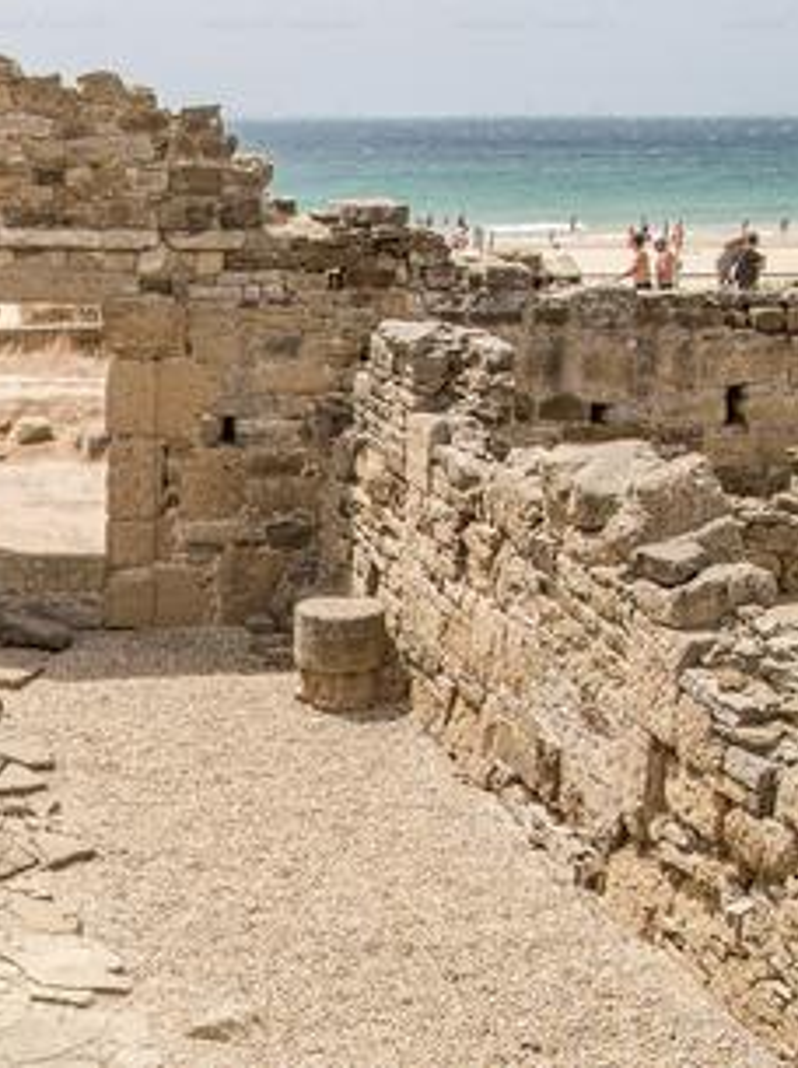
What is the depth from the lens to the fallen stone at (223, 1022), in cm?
687.1
